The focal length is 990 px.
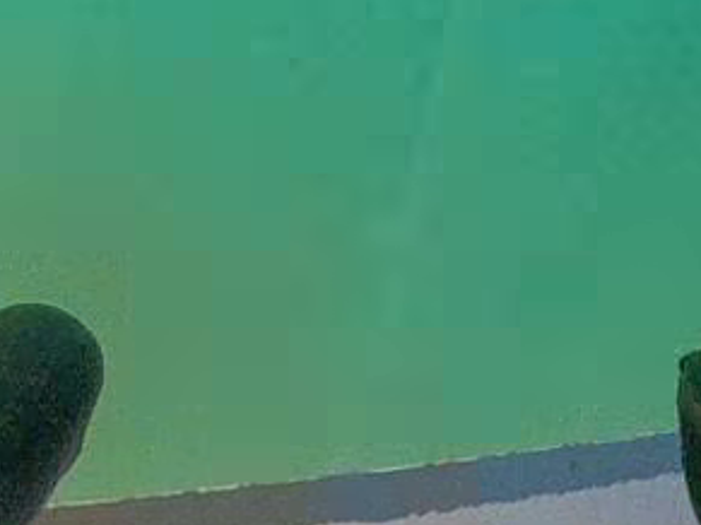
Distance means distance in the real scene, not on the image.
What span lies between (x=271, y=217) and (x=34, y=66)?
5.3 cm

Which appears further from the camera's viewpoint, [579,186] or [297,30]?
[579,186]

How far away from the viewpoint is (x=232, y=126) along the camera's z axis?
165 millimetres

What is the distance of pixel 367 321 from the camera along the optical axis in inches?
8.27

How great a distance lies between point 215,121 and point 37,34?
0.033 meters

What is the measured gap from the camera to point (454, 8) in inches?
6.55

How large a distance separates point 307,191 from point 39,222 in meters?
0.048

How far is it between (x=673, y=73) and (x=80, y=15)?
11.1 centimetres

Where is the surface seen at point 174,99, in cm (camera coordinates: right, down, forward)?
(-2.8, -2.6, 15.8)

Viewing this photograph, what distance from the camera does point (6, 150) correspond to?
152 millimetres

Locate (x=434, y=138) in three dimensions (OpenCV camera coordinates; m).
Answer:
(0.015, -0.023, 0.183)

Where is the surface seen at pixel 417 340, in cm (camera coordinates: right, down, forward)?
(1.5, 1.8, 21.9)

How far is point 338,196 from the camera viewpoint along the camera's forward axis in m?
0.184

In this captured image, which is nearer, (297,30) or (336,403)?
(297,30)

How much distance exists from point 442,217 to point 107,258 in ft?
0.219

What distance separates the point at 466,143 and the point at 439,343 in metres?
0.054

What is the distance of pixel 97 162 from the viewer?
0.524 feet

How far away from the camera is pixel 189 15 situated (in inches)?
5.87

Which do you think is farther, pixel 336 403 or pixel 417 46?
pixel 336 403

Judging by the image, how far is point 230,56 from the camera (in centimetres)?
15.6

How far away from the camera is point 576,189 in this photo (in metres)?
0.204
